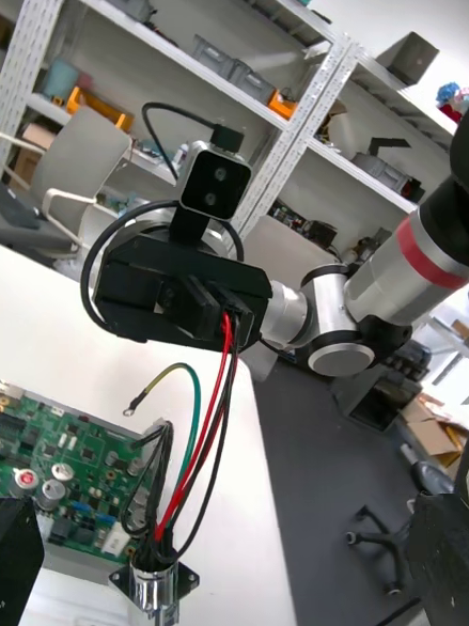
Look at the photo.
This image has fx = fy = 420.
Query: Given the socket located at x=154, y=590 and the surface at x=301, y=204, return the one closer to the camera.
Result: socket located at x=154, y=590
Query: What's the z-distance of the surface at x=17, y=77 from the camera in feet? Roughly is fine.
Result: 7
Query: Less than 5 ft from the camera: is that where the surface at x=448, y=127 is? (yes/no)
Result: no
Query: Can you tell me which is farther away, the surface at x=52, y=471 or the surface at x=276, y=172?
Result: surface at x=276, y=172
